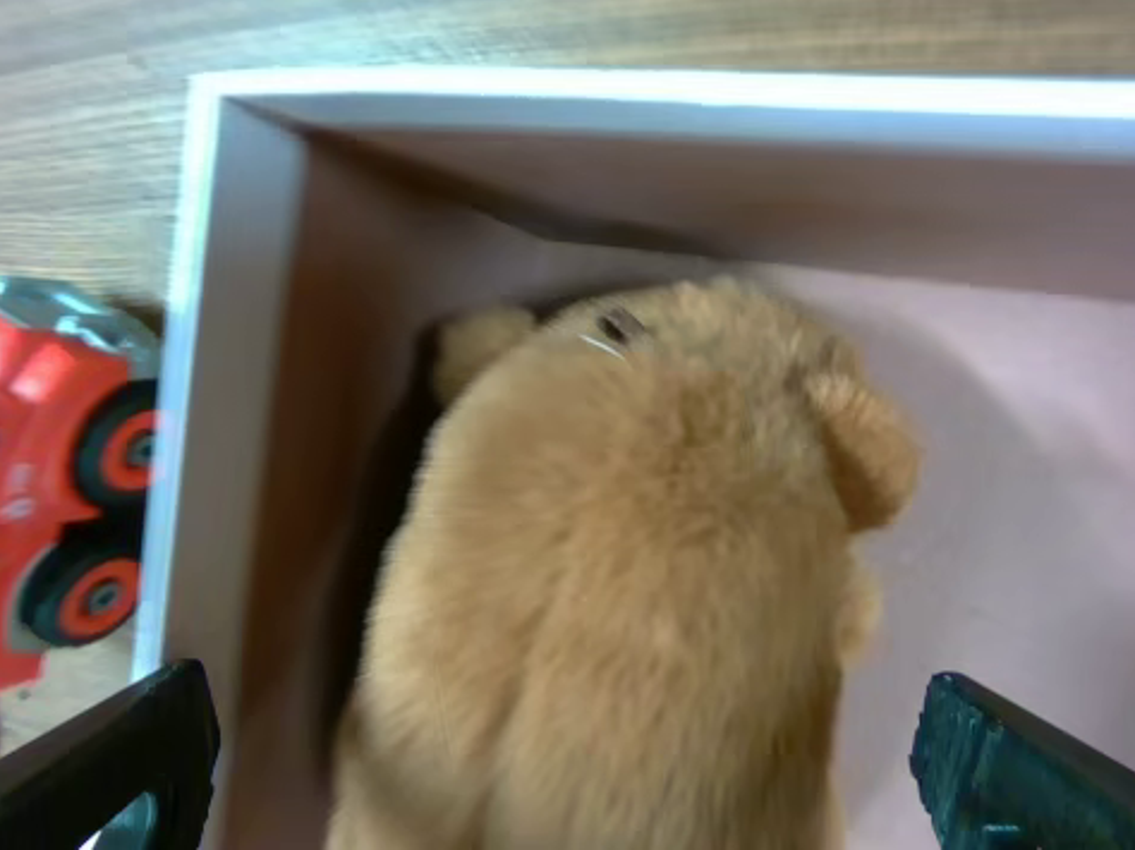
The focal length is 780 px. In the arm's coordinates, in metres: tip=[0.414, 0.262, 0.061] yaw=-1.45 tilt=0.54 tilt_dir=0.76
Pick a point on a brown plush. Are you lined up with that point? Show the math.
Brown plush: at (626, 606)
Going straight down, the gripper lands at: (578, 701)
Error right in the image ≈ 0.006 m
Error up in the image ≈ 0.011 m
Image right, in the arm's axes = (cos(yaw), sin(yaw)) = (cos(-1.45), sin(-1.45)) = (0.121, -0.993)
Image up, in the arm's axes = (-sin(yaw), cos(yaw)) = (0.993, 0.121)
Move = error right × image right + error up × image up = 0.006 × (0.121, -0.993) + 0.011 × (0.993, 0.121) = (0.012, -0.005) m
Target = tip + move = (0.414, 0.262) + (0.012, -0.005) = (0.426, 0.257) m
Length of the move = √(0.012² + (-0.005)²) = 0.013 m
Lined up (within 0.02 m)? 0.013 < 0.02, so yes
